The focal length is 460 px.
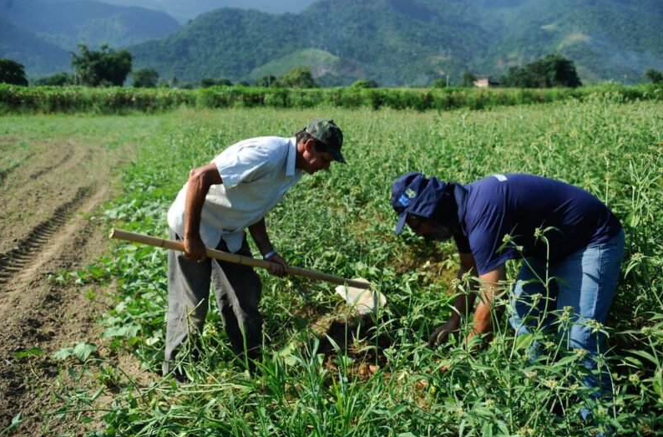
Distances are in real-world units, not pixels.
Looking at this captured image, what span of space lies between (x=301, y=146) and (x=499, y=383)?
1681 millimetres

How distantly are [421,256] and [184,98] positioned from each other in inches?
1107

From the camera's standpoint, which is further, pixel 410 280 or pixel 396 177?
pixel 396 177

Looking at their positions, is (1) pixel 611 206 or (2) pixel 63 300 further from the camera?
(2) pixel 63 300

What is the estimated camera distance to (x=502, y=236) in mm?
2346

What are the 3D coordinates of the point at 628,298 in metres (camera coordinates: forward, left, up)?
(2.73, -1.73, -0.47)

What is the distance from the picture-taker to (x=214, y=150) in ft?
28.6

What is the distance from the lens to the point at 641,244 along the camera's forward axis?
264cm

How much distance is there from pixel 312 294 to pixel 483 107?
23.3m

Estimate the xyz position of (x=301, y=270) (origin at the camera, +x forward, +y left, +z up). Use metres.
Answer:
(3.21, 0.21, -0.36)

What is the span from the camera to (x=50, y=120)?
22127mm

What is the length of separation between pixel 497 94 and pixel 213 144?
22.0 meters

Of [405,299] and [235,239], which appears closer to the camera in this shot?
[235,239]

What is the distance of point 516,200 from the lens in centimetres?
240

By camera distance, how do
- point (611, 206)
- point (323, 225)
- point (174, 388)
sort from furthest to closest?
point (323, 225) > point (611, 206) > point (174, 388)

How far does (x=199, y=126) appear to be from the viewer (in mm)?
13231

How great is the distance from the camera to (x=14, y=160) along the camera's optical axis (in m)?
10.0

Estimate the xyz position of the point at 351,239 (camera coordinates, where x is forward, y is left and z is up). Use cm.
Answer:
(432, -19, -19)

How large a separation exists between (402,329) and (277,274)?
1100mm

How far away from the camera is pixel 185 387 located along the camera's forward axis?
2.45 m

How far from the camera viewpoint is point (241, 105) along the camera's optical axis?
2599 cm

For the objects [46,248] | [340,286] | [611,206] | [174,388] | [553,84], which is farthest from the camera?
[553,84]

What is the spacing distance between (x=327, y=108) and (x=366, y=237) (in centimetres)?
1042
